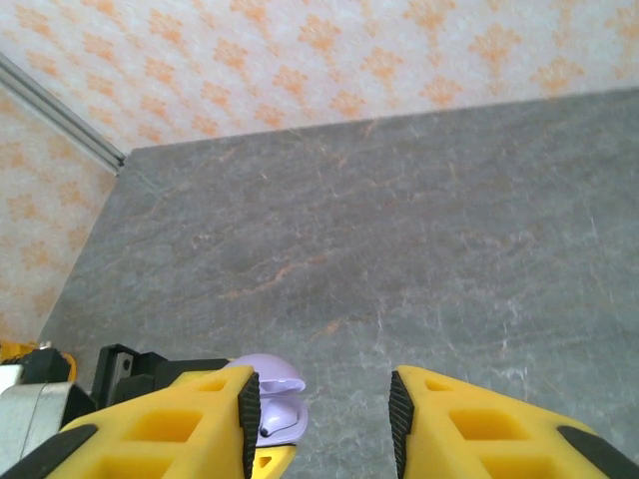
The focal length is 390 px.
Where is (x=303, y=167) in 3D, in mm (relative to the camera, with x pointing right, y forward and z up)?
(-33, 634, 112)

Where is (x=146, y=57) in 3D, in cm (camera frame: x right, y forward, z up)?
(-28.0, 61.2, 28.3)

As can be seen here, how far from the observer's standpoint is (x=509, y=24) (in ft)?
1.489

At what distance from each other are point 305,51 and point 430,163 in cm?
23.5

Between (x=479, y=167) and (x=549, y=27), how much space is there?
174 mm

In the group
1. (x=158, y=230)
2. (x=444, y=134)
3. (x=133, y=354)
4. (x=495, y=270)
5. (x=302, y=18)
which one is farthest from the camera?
(x=158, y=230)

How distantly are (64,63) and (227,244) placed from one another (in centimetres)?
42.8

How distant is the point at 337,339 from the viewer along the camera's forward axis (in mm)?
475

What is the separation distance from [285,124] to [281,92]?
0.072 m

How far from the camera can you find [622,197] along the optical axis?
0.431 meters

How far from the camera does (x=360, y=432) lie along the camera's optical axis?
16.36 inches

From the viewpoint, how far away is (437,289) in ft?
1.504

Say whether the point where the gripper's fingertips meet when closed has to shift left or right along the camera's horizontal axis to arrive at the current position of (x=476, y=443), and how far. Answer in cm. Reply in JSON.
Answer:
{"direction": "right", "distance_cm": 2.3}

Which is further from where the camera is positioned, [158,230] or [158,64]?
[158,230]

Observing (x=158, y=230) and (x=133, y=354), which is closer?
(x=133, y=354)

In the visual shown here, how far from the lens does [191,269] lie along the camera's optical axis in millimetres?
618

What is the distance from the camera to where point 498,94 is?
542mm

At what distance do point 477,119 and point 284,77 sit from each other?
29.2cm

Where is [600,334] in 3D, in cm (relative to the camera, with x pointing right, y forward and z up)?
(27.1, 37.8, -9.7)

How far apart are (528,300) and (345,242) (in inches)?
9.14

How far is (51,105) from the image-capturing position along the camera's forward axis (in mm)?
745

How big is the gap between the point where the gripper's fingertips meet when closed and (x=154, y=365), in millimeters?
177

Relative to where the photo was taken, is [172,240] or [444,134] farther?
[172,240]

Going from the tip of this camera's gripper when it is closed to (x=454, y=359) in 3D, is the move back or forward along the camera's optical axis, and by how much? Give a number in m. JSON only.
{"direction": "forward", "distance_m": 0.323}

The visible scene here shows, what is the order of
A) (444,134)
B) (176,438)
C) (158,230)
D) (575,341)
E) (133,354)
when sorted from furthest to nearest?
(158,230) > (444,134) > (575,341) > (133,354) > (176,438)

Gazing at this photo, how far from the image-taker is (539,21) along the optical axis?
1.456 ft

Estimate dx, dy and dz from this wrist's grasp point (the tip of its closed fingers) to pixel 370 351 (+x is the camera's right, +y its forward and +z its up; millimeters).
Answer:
(55, 360, -99)
